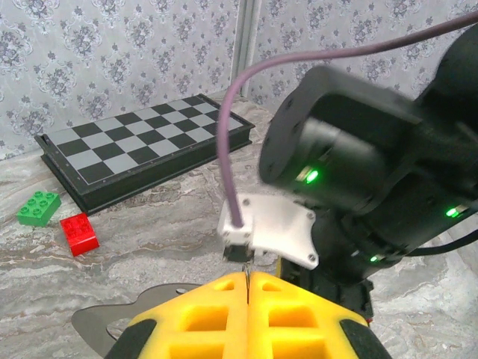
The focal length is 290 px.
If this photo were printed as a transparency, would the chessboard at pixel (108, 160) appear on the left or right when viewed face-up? left
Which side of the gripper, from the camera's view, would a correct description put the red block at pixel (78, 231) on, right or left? left
